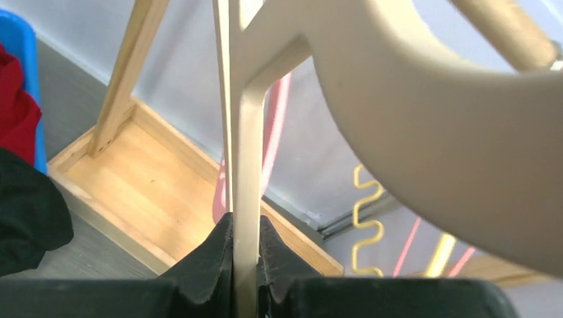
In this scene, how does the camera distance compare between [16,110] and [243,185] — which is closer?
[243,185]

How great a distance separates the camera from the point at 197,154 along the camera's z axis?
2.338ft

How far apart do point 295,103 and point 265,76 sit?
603 mm

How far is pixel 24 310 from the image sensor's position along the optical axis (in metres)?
0.030

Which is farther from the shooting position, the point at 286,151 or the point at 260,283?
the point at 286,151

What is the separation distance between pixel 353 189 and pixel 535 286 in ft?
1.310

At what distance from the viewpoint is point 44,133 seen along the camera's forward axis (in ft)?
1.923

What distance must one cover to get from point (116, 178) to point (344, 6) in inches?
25.21

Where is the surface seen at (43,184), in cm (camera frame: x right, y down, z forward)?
(-28.9, 3.0, 40.5)

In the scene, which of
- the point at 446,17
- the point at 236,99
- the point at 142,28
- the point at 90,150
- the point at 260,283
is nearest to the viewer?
the point at 260,283

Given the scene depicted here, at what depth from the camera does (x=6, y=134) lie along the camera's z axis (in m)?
0.402

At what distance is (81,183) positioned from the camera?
0.571m

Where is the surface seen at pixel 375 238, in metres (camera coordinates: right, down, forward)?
(0.184, 0.158, 0.713)

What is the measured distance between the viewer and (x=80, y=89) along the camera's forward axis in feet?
2.204

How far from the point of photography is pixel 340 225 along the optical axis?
33.61 inches

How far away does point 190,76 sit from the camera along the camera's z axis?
2.274 feet

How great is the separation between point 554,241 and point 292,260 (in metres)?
0.062
